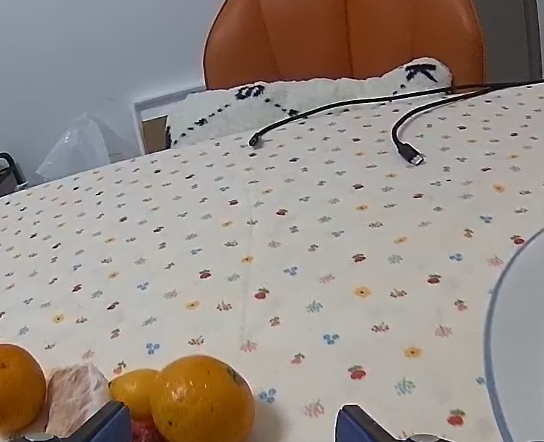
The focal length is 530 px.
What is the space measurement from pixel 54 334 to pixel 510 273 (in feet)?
0.79

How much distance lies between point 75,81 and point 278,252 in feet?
5.26

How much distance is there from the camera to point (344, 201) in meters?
0.34

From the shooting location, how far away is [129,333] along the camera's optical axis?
26.9cm

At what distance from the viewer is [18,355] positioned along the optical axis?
221 mm

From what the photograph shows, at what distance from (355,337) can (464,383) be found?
5.5cm

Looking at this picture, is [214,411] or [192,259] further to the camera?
[192,259]

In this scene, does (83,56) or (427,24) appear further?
(83,56)

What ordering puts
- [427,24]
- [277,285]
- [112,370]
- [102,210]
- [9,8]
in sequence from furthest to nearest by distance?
[9,8] > [427,24] > [102,210] > [277,285] > [112,370]

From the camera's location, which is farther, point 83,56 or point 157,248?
point 83,56

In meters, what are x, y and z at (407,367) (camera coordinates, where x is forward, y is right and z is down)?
(0.209, 0.056, 0.059)

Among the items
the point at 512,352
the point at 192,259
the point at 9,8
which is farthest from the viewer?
the point at 9,8

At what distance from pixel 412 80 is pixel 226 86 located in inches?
12.58

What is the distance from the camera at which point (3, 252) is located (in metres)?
0.40

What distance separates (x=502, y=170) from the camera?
1.087 feet

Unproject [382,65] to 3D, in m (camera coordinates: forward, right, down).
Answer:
(0.845, 0.184, -0.259)

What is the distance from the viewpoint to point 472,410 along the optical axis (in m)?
0.18

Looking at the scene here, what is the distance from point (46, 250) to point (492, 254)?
1.023ft

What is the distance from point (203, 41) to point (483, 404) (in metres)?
1.61

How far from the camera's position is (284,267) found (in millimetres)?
292

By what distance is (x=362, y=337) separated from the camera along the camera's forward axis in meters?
0.23

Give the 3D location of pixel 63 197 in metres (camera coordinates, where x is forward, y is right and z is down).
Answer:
(0.479, -0.196, -0.025)

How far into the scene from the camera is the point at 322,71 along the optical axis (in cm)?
89.4
